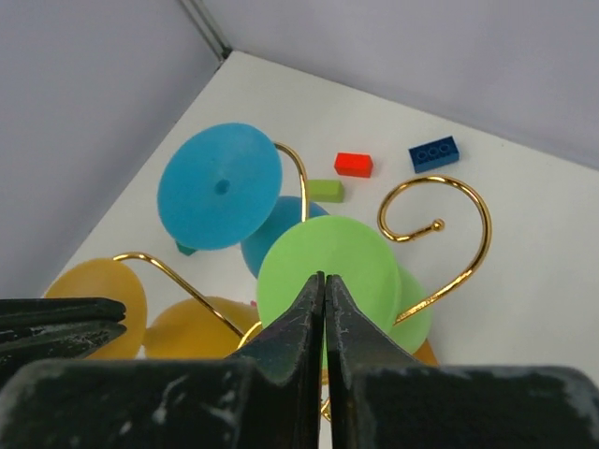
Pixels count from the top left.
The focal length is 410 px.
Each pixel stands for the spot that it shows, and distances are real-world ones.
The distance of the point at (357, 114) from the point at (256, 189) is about 18.6 in.
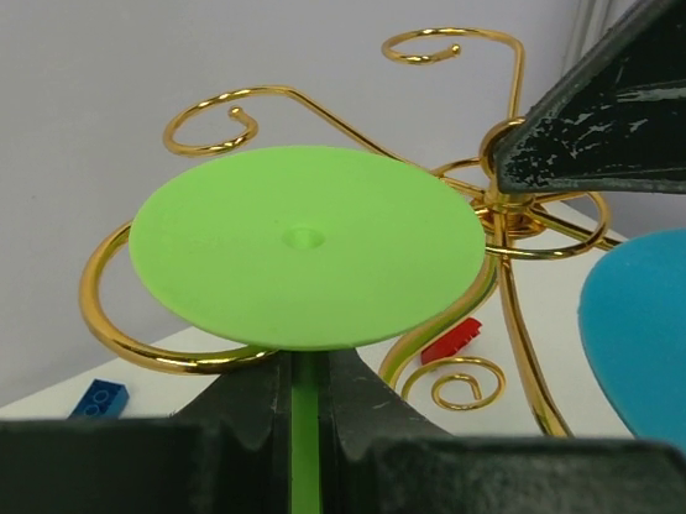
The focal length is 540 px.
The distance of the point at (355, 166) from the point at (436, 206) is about 1.0 in.
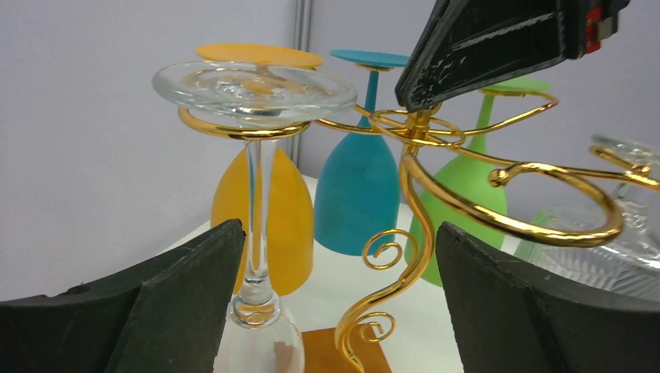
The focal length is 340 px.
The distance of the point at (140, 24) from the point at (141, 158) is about 7.2 in.
